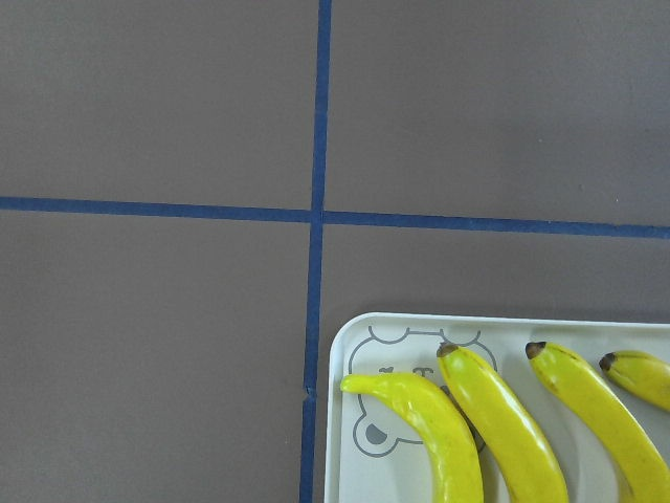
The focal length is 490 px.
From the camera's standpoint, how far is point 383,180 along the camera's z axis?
379 mm

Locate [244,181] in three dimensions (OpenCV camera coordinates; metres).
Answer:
(-0.070, -0.056, 0.375)

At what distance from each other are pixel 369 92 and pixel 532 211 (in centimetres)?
15.8

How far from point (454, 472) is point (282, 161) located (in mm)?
258

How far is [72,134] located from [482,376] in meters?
0.354

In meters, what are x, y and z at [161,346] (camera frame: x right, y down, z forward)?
(-0.132, 0.070, 0.369)

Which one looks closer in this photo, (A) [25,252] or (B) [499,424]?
(B) [499,424]

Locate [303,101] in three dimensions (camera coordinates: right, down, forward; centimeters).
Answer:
(-2.5, -11.9, 37.9)

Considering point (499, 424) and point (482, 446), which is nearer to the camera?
point (499, 424)

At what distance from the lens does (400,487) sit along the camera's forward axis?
1.215 feet

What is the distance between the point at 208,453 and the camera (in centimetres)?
36.8

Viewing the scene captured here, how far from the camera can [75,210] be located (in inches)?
14.59

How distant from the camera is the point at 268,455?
0.369 meters

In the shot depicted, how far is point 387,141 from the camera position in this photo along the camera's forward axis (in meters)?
0.380

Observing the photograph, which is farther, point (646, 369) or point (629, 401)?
point (629, 401)

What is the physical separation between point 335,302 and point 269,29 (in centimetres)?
21.8

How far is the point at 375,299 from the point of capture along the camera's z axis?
37.6cm

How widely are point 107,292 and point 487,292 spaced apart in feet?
0.956

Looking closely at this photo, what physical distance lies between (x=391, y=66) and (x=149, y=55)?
0.188 m

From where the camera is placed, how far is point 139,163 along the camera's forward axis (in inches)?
14.69

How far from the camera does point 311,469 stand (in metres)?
0.370
